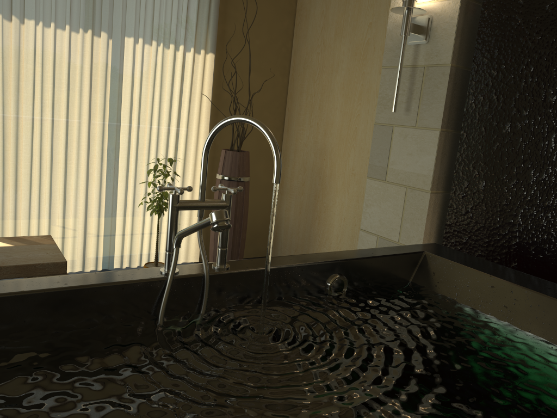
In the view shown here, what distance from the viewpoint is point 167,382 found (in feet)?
3.36

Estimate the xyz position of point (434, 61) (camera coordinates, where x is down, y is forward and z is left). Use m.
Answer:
(-0.69, 2.38, -0.77)

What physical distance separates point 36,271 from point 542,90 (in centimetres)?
241

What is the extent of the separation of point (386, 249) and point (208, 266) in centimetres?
77

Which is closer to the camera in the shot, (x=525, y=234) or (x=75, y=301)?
(x=75, y=301)

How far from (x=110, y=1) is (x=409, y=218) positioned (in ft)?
7.58

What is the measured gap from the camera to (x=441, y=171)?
7.96ft

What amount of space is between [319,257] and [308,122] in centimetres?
226

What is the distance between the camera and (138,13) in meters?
3.21

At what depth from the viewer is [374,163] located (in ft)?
8.97

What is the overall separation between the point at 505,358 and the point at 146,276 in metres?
1.00

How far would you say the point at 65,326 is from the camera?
47.2 inches

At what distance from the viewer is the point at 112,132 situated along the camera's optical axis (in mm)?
3293

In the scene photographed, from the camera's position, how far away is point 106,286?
124 cm

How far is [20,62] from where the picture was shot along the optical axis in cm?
290

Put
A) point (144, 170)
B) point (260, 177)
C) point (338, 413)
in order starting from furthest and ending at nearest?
point (260, 177), point (144, 170), point (338, 413)

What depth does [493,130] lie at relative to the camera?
2.14 m

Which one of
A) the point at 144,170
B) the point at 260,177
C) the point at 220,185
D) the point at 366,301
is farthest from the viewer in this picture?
the point at 260,177

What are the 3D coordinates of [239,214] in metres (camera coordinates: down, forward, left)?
(0.08, 3.07, 0.25)

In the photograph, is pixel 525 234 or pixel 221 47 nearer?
pixel 525 234

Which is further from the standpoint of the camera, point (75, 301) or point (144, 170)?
point (144, 170)

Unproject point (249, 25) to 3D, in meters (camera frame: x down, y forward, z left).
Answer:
(-1.35, 3.71, 0.22)

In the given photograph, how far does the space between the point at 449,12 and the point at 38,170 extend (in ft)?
8.46
